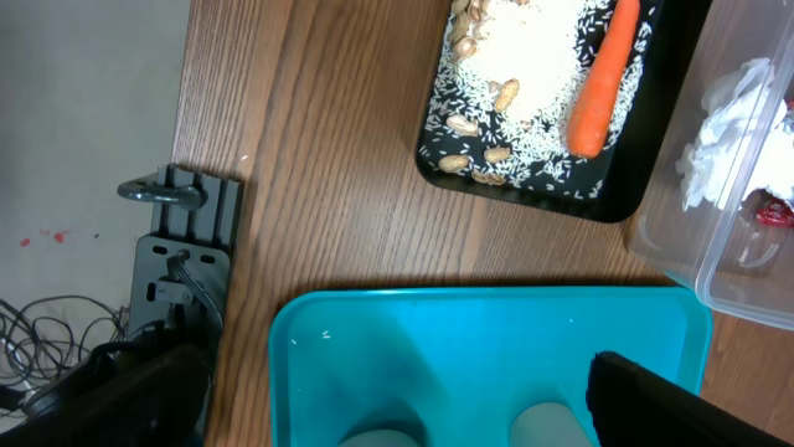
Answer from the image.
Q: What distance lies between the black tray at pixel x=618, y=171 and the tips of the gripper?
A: About 319 millimeters straight-line.
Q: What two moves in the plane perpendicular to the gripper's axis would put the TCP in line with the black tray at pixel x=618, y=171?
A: Move 187 millimeters right and 38 millimeters down.
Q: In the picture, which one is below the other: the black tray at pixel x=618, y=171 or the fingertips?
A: In the picture, the fingertips are below the black tray at pixel x=618, y=171.
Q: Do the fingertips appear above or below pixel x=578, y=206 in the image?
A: The fingertips appear below pixel x=578, y=206 in the image.
